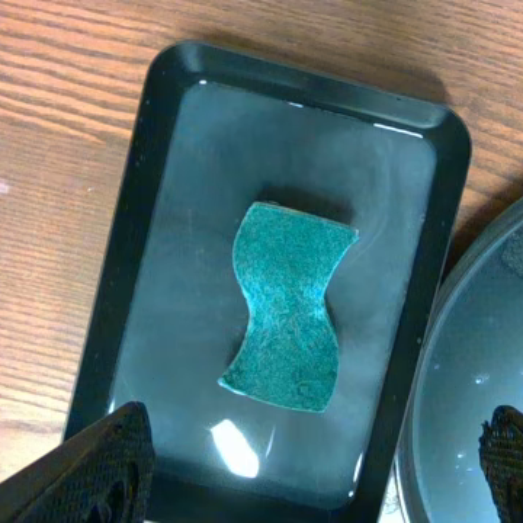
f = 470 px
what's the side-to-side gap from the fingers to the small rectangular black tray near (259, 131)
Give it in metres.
0.038 metres left, more or less.
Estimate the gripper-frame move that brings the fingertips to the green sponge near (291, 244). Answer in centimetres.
The gripper should go 1.5 centimetres left, 3.9 centimetres down and 17.9 centimetres forward.
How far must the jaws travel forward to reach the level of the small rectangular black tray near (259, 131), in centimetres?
Estimated 23.6 centimetres.
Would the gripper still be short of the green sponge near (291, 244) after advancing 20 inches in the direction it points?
nope
